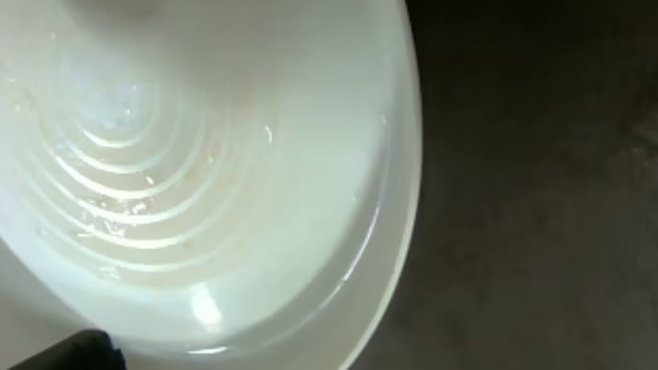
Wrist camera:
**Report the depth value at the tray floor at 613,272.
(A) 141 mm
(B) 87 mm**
(A)

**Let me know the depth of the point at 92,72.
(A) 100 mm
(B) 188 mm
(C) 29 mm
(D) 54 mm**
(B)

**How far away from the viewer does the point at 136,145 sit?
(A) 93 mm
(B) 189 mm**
(B)

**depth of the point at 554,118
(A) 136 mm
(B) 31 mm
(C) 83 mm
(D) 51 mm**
(A)

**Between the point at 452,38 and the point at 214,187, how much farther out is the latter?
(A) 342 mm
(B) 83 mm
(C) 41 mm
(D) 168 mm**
(C)

